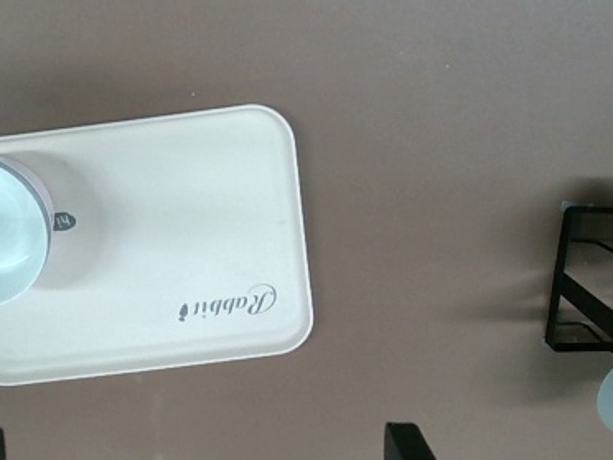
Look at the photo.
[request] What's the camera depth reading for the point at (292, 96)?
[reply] Approximately 19.9 in.
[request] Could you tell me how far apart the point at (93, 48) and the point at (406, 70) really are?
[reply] Approximately 9.7 in.
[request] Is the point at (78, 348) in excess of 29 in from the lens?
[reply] No.
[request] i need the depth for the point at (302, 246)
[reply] Approximately 21.4 in.
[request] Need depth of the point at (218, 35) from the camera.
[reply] Approximately 19.0 in.
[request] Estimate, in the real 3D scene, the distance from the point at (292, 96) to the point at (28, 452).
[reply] Approximately 16.1 in.
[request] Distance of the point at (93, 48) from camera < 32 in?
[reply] Yes.
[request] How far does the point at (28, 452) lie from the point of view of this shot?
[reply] Approximately 23.0 in.
